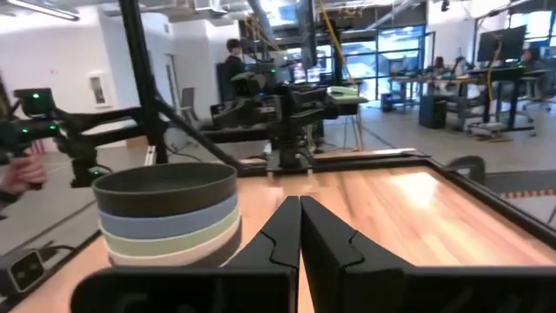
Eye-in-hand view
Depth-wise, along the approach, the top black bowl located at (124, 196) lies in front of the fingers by 12.1 cm.
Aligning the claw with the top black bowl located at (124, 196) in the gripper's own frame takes 14.2 cm to the left and 6.0 cm down.
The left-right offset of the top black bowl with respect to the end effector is 14.2 cm to the left.
